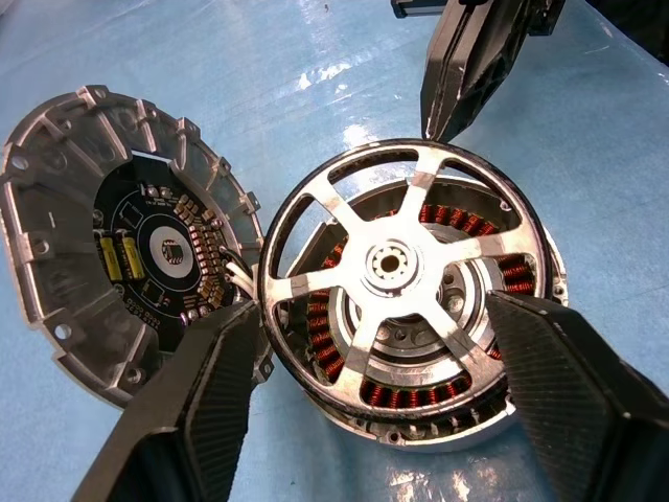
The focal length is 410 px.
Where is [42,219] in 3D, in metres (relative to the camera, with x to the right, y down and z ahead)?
(-0.065, -0.008, 0.090)

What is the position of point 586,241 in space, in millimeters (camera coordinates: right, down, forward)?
(99, -6, 160)

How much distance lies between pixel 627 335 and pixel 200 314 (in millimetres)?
144

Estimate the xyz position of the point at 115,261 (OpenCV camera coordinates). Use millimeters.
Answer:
(-57, 2, 106)

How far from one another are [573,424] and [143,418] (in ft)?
0.229

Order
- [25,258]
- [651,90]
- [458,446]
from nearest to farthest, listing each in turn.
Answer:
[25,258] < [458,446] < [651,90]

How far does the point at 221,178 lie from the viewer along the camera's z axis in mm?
152

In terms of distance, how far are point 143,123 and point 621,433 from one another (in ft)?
0.449

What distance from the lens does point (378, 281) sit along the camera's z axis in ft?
0.390

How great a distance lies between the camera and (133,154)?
0.120 metres

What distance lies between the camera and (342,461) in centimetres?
15.2

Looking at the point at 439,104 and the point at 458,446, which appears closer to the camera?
the point at 458,446

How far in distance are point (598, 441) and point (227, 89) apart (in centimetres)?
32.7

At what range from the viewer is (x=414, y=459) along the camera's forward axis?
0.475ft

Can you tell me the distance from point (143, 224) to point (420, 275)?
82 mm

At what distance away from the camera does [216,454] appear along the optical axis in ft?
0.234

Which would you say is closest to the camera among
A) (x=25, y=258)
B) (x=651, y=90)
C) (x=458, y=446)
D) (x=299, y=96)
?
(x=25, y=258)

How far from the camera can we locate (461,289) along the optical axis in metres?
0.128

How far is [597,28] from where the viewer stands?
8.34 inches

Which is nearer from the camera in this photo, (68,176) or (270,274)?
(68,176)

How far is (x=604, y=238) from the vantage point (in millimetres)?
158

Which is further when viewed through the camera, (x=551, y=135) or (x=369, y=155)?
(x=551, y=135)

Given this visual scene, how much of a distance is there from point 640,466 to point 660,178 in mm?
147
